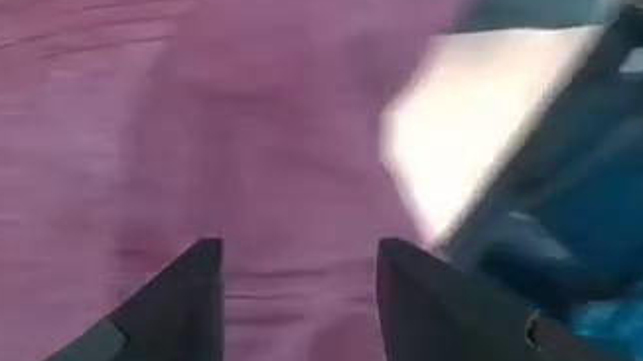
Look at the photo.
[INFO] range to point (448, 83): 26 cm
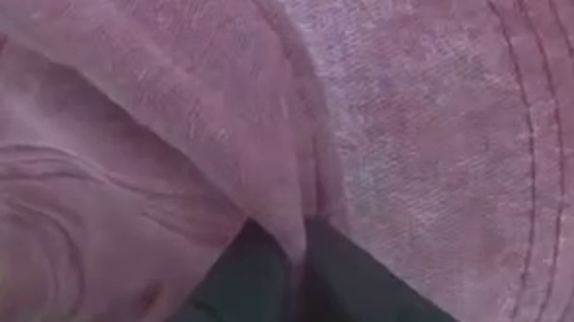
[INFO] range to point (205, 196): 10 cm
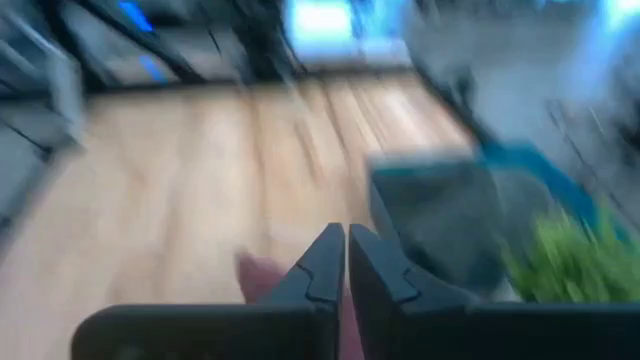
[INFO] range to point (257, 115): 61 cm
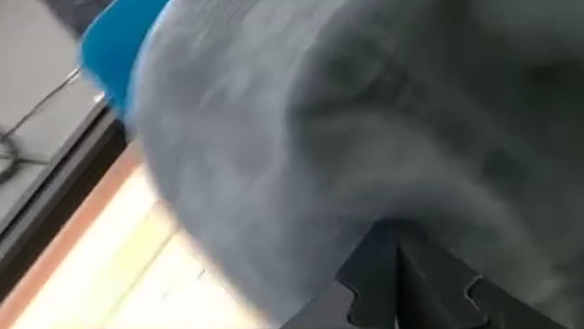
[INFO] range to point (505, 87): 14 cm
